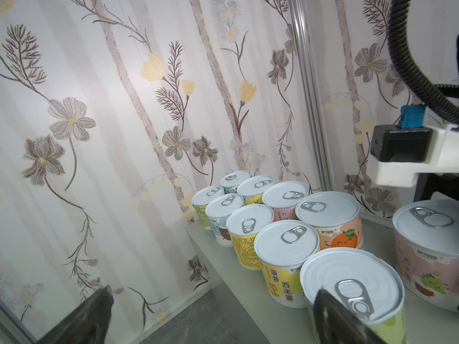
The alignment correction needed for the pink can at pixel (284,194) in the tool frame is 12.5 cm right and 8.2 cm down.
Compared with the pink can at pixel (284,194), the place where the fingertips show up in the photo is lower.
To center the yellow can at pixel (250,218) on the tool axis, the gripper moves 6.4 cm right and 10.3 cm down.
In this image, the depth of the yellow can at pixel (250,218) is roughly 31.5 cm.
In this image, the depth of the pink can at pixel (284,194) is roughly 33.6 cm.
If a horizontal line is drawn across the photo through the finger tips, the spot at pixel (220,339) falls below it.
